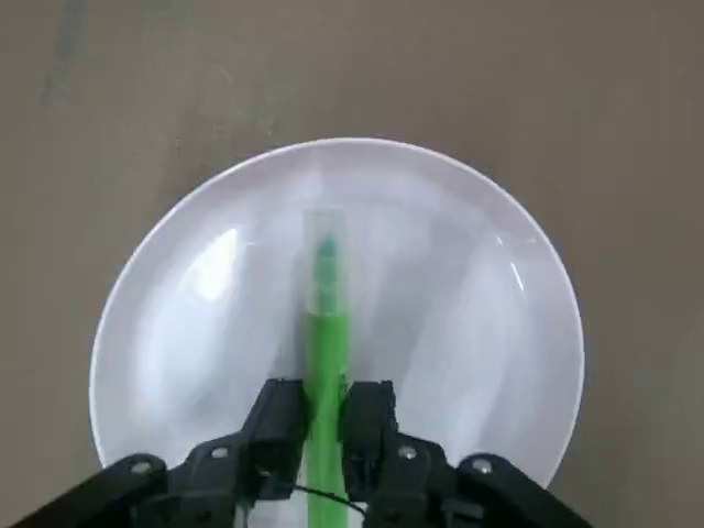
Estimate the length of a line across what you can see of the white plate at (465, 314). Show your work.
Actual size ≈ 17.2 cm
Opposite edges: (110, 296), (579, 317)
Size in the image = sqrt((579 - 110)^2 + (317 - 296)^2) = 469 px
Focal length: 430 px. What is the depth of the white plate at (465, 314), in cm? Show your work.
Depth = focal length * actual size / size in the image = 430 * 17.2 / 469 = 15.8 cm
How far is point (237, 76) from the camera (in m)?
0.152
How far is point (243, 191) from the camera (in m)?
0.150
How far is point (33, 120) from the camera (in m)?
0.145
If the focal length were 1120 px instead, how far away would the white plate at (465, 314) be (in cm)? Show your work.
Depth = focal length * actual size / size in the image = 1120 * 17.2 / 469 = 41.1 cm
